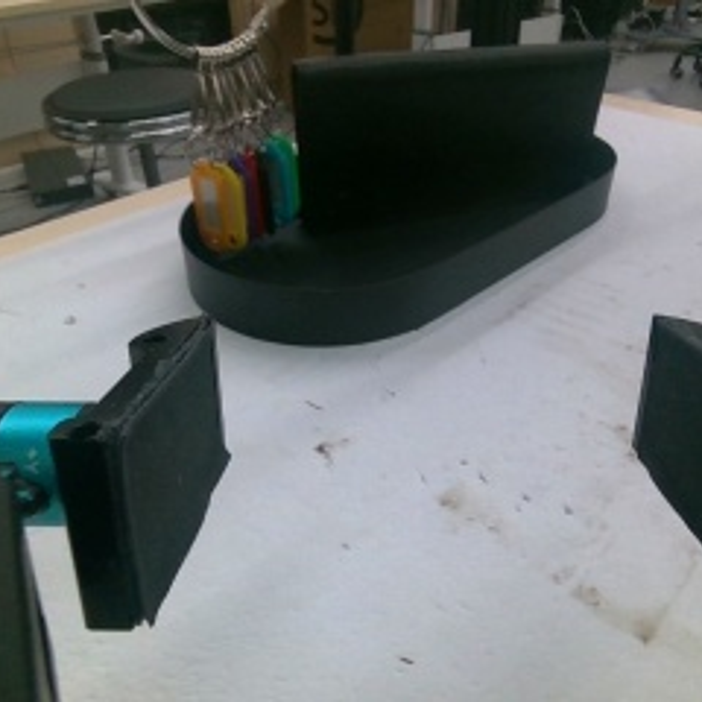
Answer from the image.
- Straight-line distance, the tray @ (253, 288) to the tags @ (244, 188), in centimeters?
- 7.1 cm
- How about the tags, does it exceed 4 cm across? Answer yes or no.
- yes
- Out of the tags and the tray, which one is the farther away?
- the tags
